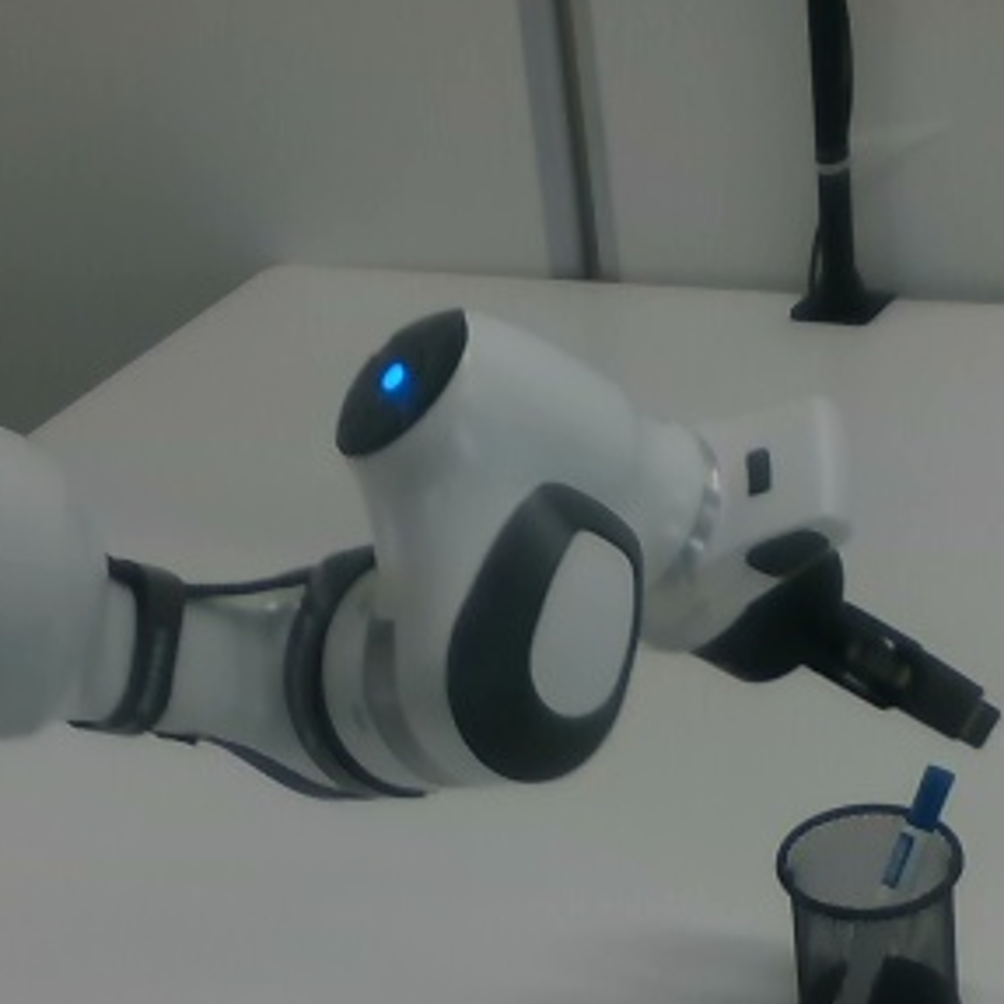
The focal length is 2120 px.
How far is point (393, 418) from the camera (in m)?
0.784
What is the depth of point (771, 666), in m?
0.919
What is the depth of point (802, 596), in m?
0.902
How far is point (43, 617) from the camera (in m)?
0.643
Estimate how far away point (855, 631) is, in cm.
92.4
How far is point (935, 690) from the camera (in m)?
0.925
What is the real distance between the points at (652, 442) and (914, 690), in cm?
16.7
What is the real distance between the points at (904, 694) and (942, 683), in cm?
2.4
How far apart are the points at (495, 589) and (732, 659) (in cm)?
16.9
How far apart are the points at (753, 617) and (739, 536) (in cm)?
5.6
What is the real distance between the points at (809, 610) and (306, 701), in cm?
22.3
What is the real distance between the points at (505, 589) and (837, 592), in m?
0.199
